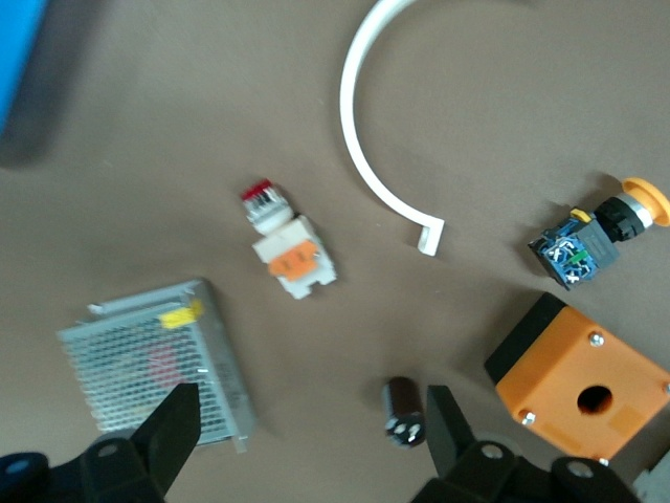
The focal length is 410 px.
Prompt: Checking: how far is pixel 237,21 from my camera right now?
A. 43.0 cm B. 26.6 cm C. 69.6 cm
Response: B.

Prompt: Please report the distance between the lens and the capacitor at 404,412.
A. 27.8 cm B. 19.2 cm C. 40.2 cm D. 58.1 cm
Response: A.

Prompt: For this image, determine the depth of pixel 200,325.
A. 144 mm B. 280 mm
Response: B.

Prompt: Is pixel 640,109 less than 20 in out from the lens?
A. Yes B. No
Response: A.

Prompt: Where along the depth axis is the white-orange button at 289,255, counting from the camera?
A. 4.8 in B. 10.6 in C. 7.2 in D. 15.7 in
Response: B.

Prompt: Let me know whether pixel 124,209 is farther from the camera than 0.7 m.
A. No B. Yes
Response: A.

